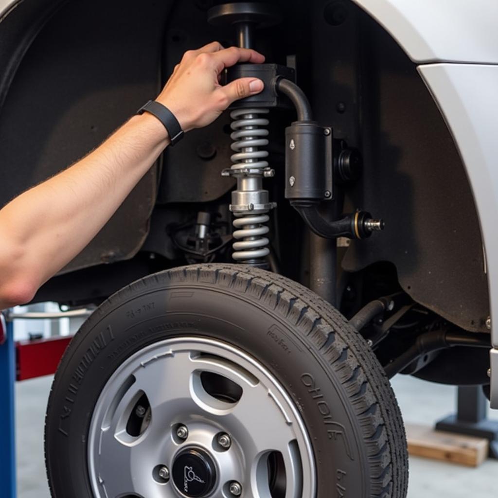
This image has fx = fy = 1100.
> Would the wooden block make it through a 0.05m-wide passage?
No.
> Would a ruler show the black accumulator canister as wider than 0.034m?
Yes.
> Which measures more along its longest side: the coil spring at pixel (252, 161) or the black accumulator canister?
coil spring
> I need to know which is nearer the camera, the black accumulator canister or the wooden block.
black accumulator canister
